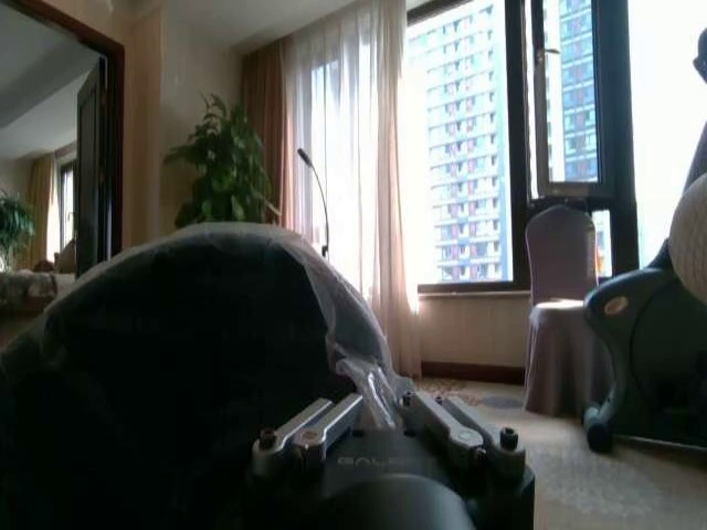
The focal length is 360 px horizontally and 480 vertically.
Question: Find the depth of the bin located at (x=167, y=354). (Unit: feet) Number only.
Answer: 0.7

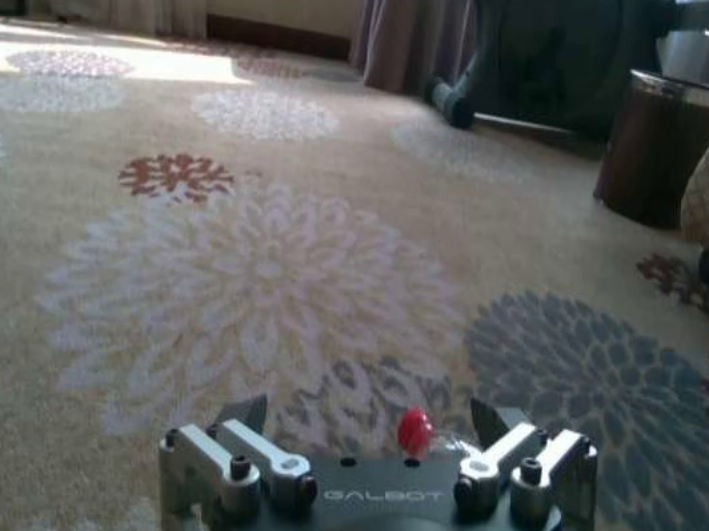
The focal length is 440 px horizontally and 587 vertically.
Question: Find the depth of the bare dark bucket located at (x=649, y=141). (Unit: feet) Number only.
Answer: 3.3

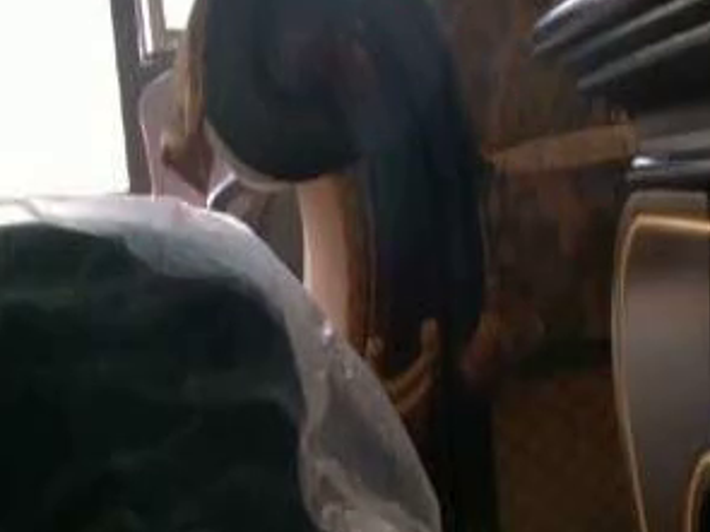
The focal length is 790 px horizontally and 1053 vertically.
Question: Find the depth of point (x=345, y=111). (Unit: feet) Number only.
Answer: 3.0

